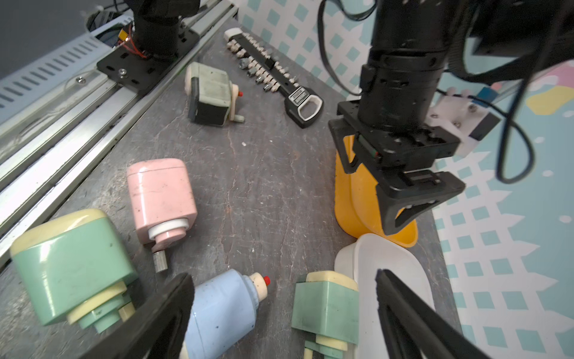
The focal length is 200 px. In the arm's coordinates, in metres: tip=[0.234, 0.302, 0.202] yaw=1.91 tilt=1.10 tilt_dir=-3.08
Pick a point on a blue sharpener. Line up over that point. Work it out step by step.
Blue sharpener: at (224, 311)
Going straight down, the gripper lands at: (225, 297)
Gap right in the picture ≈ 0.000 m
Gap up in the picture ≈ -0.009 m
Picture right, in the arm's axes = (cos(yaw), sin(yaw)) = (cos(1.91), sin(1.91)) = (-0.333, 0.943)
Picture up, in the arm's axes = (-sin(yaw), cos(yaw)) = (-0.943, -0.333)
Move = gap right × picture right + gap up × picture up = 0.000 × (-0.333, 0.943) + (-0.009) × (-0.943, -0.333) = (0.008, 0.003) m
Goal = tip + move = (0.234, 0.302) + (0.008, 0.003) = (0.242, 0.305) m
Length of the move = √(0.008² + 0.003²) = 0.009 m
Lined up before the move (within 0.02 m)? 0.009 < 0.02, so yes
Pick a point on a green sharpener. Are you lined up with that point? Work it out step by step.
Green sharpener: at (323, 308)
Going straight down, the gripper lands at: (225, 297)
Gap right in the picture ≈ 0.116 m
Gap up in the picture ≈ -0.005 m
Picture right, in the arm's axes = (cos(yaw), sin(yaw)) = (cos(1.91), sin(1.91)) = (-0.333, 0.943)
Picture up, in the arm's axes = (-sin(yaw), cos(yaw)) = (-0.943, -0.333)
Move = gap right × picture right + gap up × picture up = 0.116 × (-0.333, 0.943) + (-0.005) × (-0.943, -0.333) = (-0.034, 0.111) m
Goal = tip + move = (0.234, 0.302) + (-0.034, 0.111) = (0.200, 0.413) m
Length of the move = √((-0.034)² + 0.111²) = 0.116 m
Lined up (within 0.02 m)? 0.116 ≥ 0.02, so no
